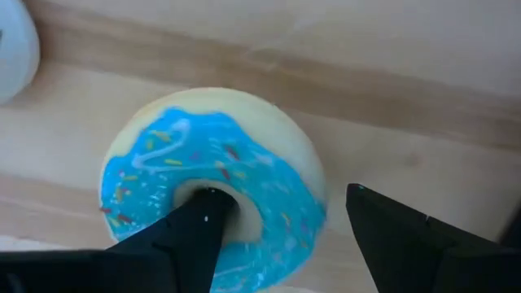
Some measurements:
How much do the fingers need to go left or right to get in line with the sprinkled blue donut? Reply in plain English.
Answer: Probably 0.032 metres left.
